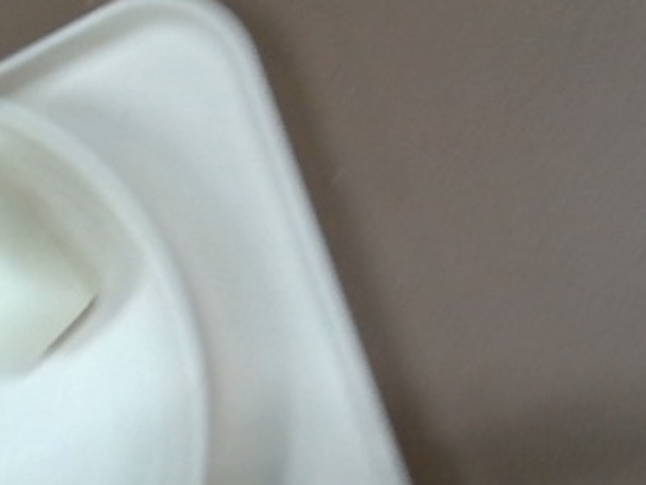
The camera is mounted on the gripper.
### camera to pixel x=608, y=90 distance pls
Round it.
0.22 meters

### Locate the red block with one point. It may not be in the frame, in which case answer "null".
null

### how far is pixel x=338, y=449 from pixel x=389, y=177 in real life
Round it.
0.08 meters

